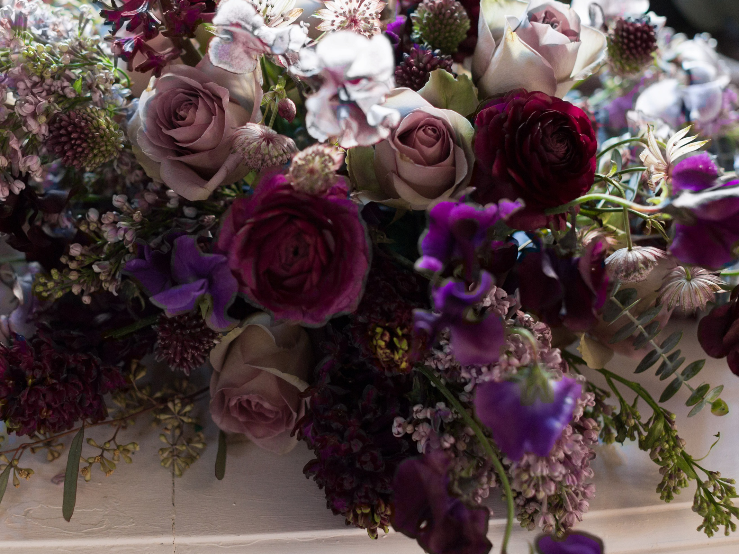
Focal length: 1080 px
**Question:** Which sits further from the lens, the point at column 185, row 170 or the point at column 341, row 76?
**Answer:** the point at column 185, row 170

**Question:** Which of the point at column 598, row 257 and the point at column 731, row 437 is the camera farther from?
**Answer:** the point at column 731, row 437

**Question:** I need to know if the dark red ranunculus bloom located at column 532, row 154 is closer than 190 mm to the camera.
**Answer:** no

**Question:** How far does the burgundy ranunculus located at column 296, row 250 lie from the point of view of this shot? A rough figure will do.
**Answer:** approximately 397 mm

